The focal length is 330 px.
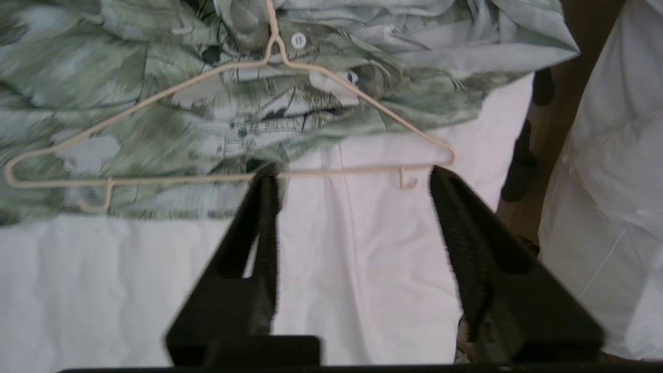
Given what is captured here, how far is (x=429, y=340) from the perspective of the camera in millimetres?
441

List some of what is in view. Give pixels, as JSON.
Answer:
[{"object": "hanger", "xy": [228, 124]}]

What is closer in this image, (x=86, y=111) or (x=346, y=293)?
(x=86, y=111)

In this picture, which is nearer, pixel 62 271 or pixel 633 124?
pixel 62 271

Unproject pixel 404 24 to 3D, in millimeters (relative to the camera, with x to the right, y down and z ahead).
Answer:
(62, -141, 287)

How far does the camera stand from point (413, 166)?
35.9cm

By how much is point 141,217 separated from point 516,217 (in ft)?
3.87

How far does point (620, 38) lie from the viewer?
2.321 ft

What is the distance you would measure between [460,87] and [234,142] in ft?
0.67

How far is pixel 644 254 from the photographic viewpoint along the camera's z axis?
637mm

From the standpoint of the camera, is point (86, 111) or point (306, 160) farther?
point (306, 160)

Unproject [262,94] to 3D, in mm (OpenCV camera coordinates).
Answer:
(-54, -72, 255)

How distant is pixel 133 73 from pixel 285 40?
0.11 meters

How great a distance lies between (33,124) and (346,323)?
33.8 cm

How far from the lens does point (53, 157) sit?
247mm

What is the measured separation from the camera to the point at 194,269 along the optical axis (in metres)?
0.33

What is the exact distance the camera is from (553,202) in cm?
81.6

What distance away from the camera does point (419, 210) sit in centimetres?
37.7
